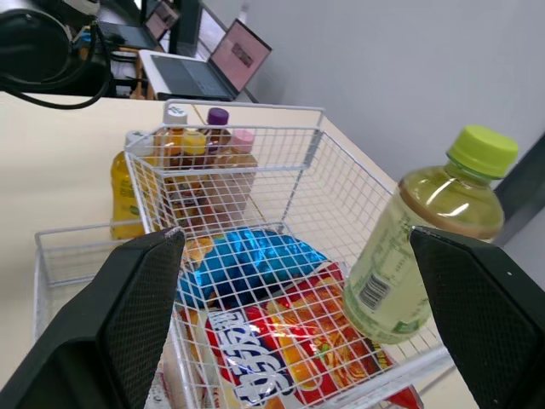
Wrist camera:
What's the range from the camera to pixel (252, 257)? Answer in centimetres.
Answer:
35.0
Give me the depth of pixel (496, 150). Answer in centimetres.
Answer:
16.6
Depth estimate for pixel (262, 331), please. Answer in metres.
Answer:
0.299
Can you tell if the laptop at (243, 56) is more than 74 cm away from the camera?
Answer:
yep
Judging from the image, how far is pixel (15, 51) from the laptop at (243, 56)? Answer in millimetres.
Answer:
1020
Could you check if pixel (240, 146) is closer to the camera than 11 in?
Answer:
nope
